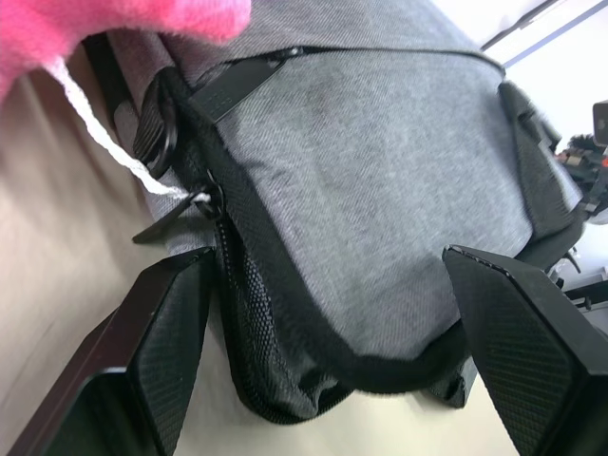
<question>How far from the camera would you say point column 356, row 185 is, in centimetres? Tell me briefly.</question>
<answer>From the viewpoint of this photo, point column 356, row 185 is 10.6 centimetres away.</answer>
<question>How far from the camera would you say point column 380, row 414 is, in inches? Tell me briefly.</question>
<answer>Seen from the camera, point column 380, row 414 lies at a depth of 5.9 inches.</answer>
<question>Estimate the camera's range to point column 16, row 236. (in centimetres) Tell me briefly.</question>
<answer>The distance between the lens and point column 16, row 236 is 9.1 centimetres.</answer>
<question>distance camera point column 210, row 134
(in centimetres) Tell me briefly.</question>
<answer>Looking through the camera, point column 210, row 134 is about 8.9 centimetres away.</answer>
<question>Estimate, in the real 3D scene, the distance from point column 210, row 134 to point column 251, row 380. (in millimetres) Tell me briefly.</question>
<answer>distance from point column 210, row 134 to point column 251, row 380 is roughly 61 millimetres</answer>
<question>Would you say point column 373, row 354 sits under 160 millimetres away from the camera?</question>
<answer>Yes</answer>
